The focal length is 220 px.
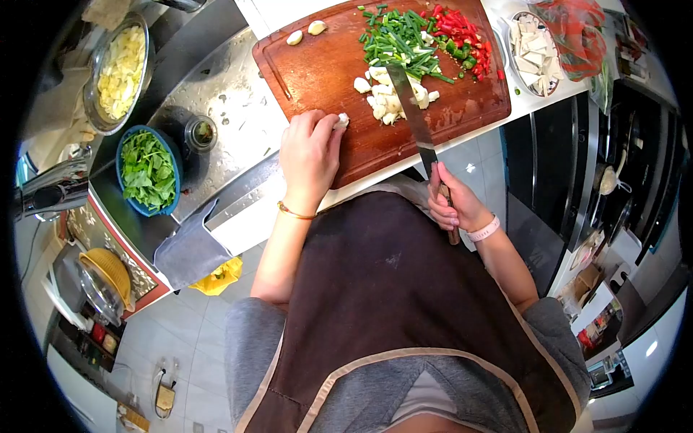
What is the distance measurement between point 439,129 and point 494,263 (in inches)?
9.62

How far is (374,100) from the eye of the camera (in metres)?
0.298

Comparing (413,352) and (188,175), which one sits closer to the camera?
(413,352)

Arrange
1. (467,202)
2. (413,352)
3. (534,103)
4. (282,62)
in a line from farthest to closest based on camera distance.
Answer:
(534,103)
(467,202)
(282,62)
(413,352)

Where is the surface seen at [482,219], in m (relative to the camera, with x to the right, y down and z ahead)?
(0.207, 0.007, 0.318)

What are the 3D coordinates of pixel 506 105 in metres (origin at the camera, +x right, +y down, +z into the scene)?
(0.296, -0.214, 0.320)

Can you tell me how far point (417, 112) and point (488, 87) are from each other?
15.7 centimetres

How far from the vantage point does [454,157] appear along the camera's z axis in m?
1.348

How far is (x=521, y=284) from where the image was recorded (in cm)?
27.8

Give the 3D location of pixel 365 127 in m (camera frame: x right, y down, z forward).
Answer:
(0.017, -0.134, 0.324)

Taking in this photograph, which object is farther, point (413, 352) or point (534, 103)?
point (534, 103)

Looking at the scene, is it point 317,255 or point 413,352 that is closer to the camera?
point 413,352

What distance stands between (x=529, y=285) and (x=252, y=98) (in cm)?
70.4

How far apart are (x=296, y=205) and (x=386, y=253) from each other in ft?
0.461

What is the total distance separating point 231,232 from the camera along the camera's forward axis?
417 mm

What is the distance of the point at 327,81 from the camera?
27.6 cm

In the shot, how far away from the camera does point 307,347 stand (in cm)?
19.1

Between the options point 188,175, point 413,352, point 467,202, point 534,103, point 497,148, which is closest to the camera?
point 413,352

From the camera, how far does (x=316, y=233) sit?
0.356 meters

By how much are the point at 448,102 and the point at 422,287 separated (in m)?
0.292

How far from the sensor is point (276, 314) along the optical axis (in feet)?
0.881

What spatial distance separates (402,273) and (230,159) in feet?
1.737

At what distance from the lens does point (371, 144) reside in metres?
0.343
